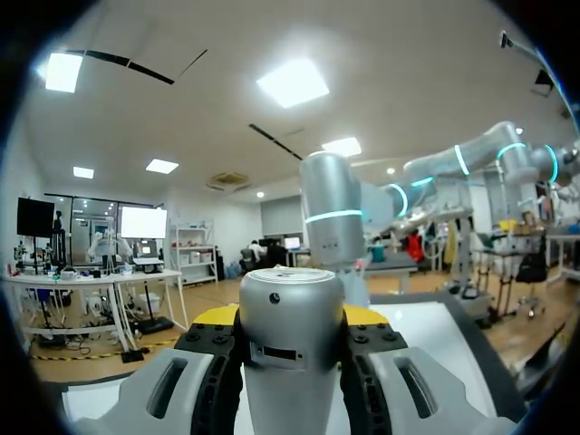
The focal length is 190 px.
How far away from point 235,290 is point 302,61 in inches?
163.46

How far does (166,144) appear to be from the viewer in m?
2.399

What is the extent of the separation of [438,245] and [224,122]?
17.392 feet

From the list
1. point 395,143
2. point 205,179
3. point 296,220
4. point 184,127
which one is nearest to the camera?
point 184,127

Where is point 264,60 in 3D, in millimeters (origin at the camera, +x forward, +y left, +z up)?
(1306, 285, 1548)

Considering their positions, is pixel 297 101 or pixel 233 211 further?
pixel 233 211

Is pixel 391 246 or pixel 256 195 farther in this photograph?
pixel 256 195

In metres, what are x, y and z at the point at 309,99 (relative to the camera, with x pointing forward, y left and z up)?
(1.847, -0.172, 1.417)

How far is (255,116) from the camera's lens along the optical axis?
2211 mm

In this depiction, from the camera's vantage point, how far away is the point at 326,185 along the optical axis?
11.71 inches

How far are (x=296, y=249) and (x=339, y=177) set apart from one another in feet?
16.523

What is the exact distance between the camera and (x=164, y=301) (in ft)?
8.627

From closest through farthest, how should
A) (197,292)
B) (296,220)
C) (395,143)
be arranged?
(395,143) < (197,292) < (296,220)

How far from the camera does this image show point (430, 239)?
4000 millimetres

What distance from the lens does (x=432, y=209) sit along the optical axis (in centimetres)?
125.9

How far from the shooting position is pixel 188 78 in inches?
51.49

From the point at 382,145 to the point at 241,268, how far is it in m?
4.820

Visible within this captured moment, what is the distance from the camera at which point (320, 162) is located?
0.990 feet

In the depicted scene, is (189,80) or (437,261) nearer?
(189,80)

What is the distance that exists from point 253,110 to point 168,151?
176.2cm

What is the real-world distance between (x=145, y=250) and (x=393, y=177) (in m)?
5.370

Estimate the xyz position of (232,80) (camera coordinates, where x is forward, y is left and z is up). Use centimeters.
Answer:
(150.6, 64.3, 149.4)

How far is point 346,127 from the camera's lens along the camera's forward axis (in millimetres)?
2572
